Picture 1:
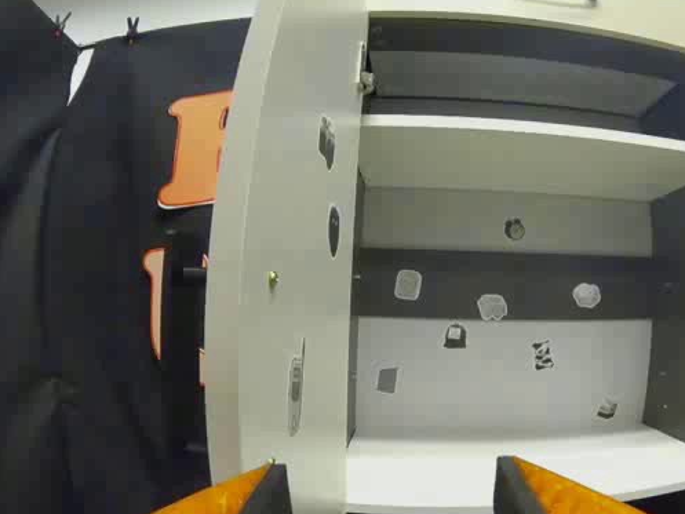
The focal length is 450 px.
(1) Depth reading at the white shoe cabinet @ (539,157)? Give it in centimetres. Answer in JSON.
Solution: {"result_cm": 50.2}
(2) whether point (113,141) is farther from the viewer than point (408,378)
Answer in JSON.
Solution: {"result": true}
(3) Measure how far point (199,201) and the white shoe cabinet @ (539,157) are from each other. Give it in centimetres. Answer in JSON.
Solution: {"result_cm": 71.1}
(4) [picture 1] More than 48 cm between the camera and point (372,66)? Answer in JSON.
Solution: {"result": true}
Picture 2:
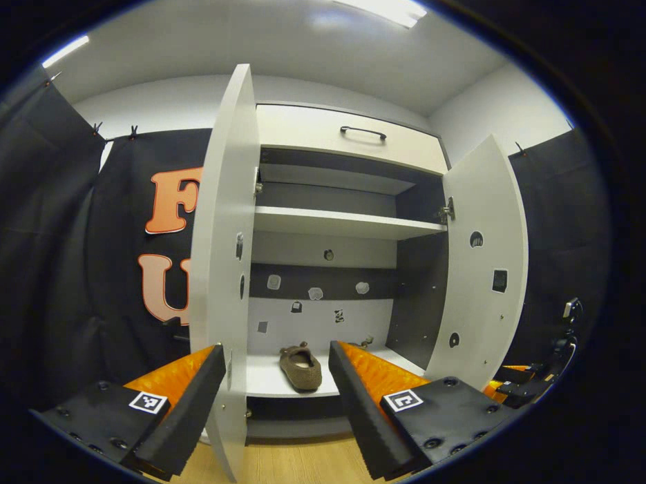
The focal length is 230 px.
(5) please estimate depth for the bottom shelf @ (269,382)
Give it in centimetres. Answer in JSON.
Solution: {"result_cm": 44.6}
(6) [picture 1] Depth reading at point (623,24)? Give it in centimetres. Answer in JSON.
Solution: {"result_cm": 42.6}
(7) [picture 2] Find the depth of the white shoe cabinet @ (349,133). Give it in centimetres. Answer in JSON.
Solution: {"result_cm": 48.1}
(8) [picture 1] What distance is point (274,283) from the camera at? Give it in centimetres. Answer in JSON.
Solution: {"result_cm": 19.9}
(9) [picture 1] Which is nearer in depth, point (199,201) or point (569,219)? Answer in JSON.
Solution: {"result": "point (569,219)"}
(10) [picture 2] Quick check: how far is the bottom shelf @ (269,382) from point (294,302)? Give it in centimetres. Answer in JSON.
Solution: {"result_cm": 29.9}
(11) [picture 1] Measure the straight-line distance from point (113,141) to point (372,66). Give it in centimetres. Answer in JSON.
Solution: {"result_cm": 72.8}
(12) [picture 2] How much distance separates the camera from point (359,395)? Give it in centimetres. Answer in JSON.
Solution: {"result_cm": 8.0}
